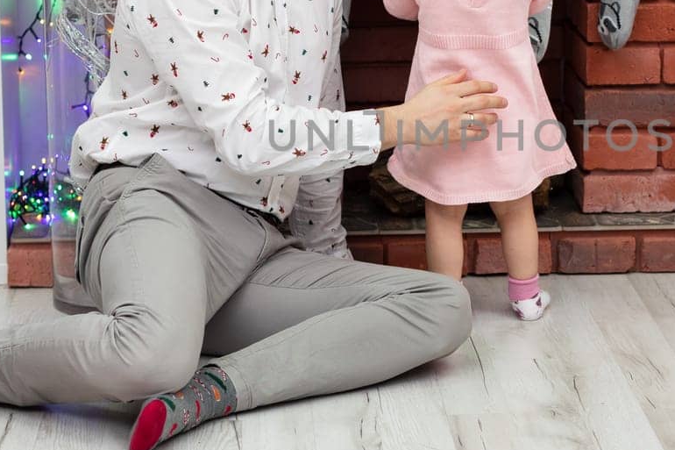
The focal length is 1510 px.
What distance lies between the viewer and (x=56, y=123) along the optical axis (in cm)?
310

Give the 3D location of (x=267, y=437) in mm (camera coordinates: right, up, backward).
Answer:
(-104, -321, -2329)

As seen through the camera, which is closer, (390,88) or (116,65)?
(116,65)

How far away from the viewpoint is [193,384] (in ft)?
7.68

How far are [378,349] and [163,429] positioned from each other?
1.27 ft

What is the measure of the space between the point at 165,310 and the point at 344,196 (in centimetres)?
107

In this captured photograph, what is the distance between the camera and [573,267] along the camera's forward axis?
306cm

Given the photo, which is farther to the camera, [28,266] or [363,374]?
[28,266]

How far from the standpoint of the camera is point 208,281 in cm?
249

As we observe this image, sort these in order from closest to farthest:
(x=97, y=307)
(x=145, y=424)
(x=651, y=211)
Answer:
(x=145, y=424) → (x=97, y=307) → (x=651, y=211)

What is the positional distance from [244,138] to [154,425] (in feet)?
1.52

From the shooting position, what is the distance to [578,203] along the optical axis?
10.5 feet

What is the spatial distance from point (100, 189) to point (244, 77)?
34 centimetres

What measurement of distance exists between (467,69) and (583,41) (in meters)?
0.44

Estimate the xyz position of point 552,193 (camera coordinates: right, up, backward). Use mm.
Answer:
(472, 68, -3290)

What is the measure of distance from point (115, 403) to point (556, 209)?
1117 mm

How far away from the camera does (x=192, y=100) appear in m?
2.40

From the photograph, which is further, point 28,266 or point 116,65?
point 28,266

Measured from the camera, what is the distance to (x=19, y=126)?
3401mm

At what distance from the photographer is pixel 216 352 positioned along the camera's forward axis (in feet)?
8.70

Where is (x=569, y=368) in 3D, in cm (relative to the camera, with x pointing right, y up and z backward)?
(40, -25, -258)

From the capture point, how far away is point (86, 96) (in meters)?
3.17

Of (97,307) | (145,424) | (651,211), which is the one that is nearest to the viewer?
(145,424)
